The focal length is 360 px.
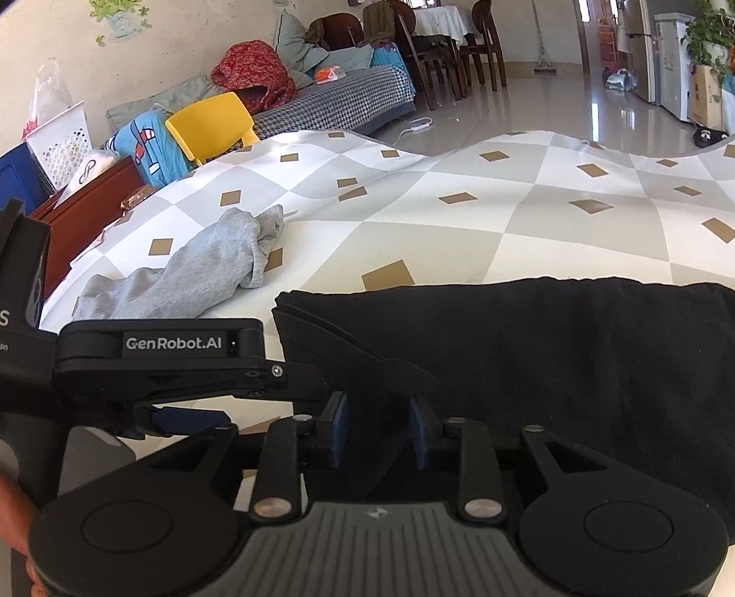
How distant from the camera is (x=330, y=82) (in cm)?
161.2

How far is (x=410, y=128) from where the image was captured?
1803 mm

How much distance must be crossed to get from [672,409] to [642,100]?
322.4 centimetres

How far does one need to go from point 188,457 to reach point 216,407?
21.4 cm

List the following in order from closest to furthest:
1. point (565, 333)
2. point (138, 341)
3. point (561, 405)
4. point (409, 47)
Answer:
point (138, 341) → point (561, 405) → point (565, 333) → point (409, 47)

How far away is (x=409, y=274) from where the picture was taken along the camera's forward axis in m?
0.334

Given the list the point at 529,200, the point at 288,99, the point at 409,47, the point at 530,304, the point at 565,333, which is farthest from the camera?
the point at 409,47

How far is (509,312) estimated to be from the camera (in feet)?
0.718

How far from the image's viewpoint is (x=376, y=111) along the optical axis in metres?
1.732

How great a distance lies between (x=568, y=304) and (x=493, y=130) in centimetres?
172.7

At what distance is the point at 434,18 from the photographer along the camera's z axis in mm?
1976

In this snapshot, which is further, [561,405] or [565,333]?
[565,333]

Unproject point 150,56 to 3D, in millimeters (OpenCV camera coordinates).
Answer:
(-1053, -1192, 1200)

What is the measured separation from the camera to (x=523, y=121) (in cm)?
169.7

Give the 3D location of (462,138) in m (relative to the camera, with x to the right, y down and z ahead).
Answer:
(0.449, -0.771, 1.557)

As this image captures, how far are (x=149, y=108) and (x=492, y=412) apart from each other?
1664mm

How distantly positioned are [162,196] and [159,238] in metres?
0.153

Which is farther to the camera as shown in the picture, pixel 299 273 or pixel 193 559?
pixel 299 273

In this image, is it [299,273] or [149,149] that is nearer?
[299,273]

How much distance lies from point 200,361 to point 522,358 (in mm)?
167

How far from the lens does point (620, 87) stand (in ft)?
7.422

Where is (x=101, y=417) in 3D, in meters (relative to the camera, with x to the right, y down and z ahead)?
(-0.118, 0.050, 0.120)

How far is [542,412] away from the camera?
0.537 ft
